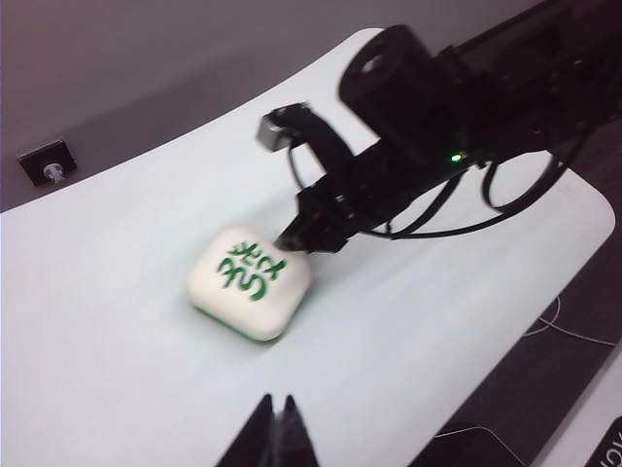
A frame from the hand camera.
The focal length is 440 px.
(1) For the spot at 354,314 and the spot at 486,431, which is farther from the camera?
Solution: The spot at 486,431 is farther.
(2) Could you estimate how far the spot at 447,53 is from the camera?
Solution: Estimated at 280 millimeters.
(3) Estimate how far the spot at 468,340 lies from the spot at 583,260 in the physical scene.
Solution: Close to 193 millimeters.
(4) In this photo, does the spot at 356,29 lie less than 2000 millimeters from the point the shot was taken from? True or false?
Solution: true
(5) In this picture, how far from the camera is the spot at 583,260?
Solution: It's roughly 531 millimeters from the lens.
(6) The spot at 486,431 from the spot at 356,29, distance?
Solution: Best guess: 1093 millimeters.
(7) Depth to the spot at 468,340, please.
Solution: That's 460 millimeters.
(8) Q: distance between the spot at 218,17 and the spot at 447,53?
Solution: Looks like 718 millimeters.
